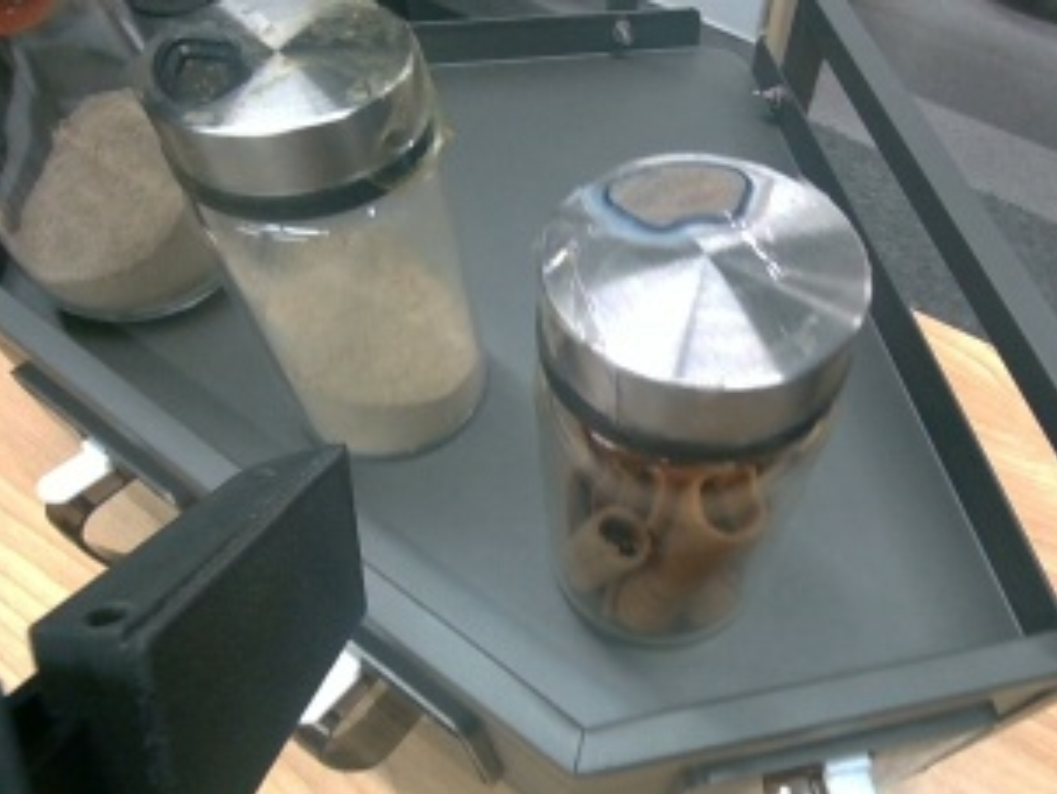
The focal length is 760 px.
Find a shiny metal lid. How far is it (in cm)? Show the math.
Location: (701, 253)
Opposite edges: (540, 302), (866, 302)
Apparent span = 866 − 540 = 326 px
Physical span ≈ 5.0 cm
Distance from the camera = focal length × physical span ÷ apparent span = 760 × 5.0 ÷ 326 = 11.7 cm
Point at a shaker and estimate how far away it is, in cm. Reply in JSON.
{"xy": [15, 64], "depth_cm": 18.0}
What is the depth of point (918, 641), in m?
0.19
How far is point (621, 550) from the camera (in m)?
0.15
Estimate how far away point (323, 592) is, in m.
0.09
